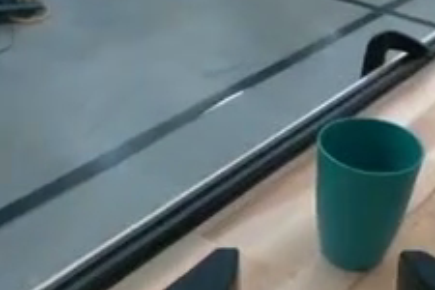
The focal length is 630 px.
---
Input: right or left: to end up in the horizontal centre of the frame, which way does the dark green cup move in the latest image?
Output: Left
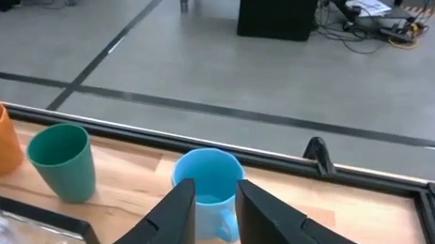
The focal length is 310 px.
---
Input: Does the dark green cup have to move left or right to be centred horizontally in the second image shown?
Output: Right
